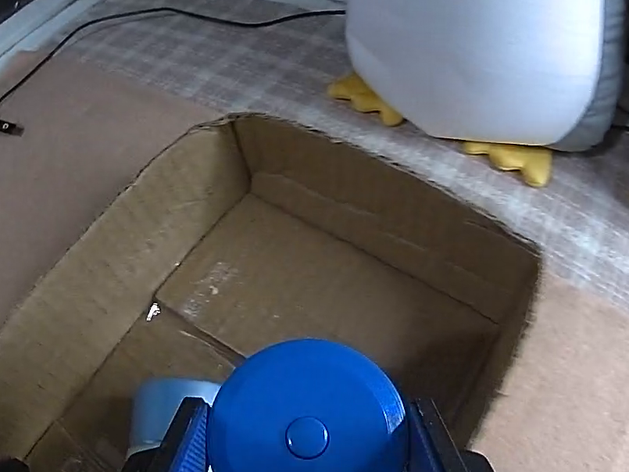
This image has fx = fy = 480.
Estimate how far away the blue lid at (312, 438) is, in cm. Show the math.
True size ~ 4.6 cm
Edge pixels: (209, 438), (407, 438)
Size in pixels = 407 - 209 = 198 px
Depth = focal length * true size / size in pixels = 480 * 4.6 / 198 = 11.2 cm
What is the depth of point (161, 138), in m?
0.304
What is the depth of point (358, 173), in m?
0.207
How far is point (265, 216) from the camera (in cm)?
25.7
